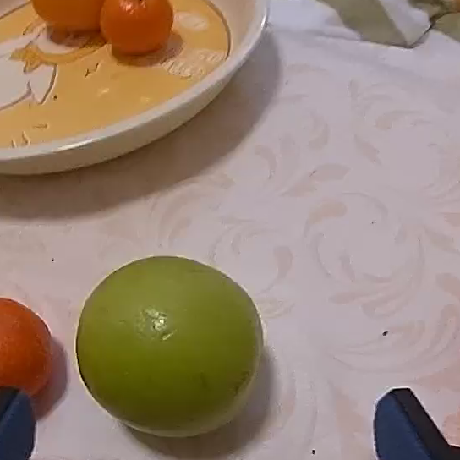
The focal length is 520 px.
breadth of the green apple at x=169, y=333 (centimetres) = 4.9
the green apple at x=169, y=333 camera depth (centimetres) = 12.8
